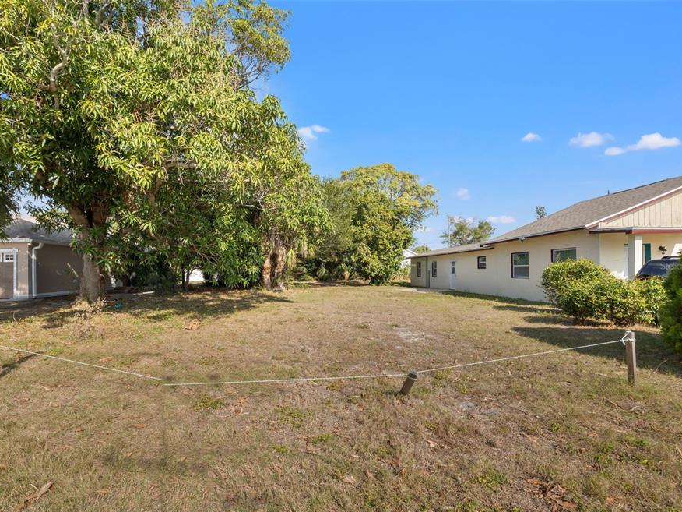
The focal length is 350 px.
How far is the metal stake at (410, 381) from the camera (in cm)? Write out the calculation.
Opposite edges: (415, 371), (401, 395)
Real size ≈ 32.1 cm
Apparent size = √((415 - 401)² + (395 - 371)²) = 28 px
Depth = focal length × real size / apparent size = 350 × 32.1 / 28 = 401.2 cm
